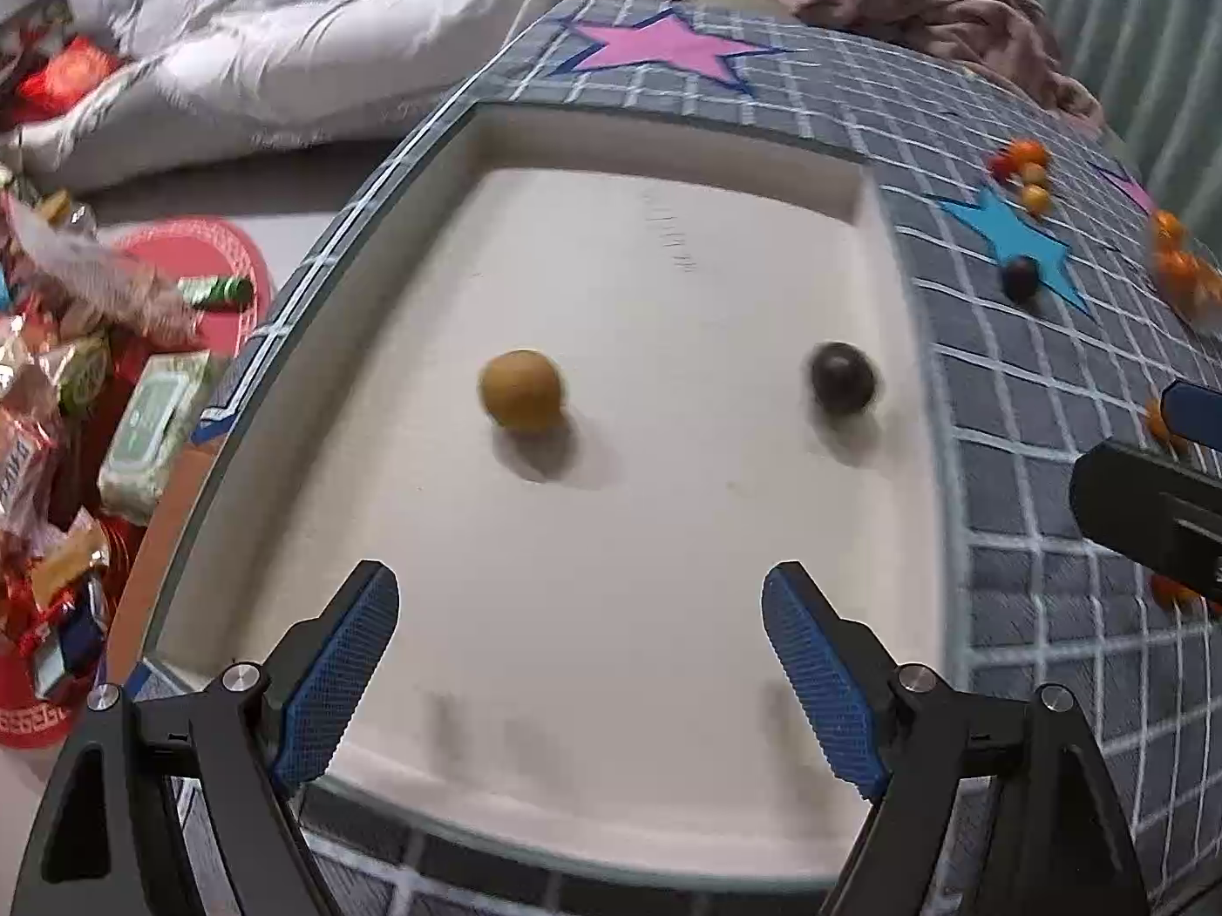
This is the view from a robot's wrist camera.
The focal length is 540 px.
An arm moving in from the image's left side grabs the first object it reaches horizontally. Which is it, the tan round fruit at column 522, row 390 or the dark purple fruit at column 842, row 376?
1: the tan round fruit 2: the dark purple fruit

1: the tan round fruit

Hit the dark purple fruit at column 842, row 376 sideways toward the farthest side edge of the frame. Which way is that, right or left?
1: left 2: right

1: left

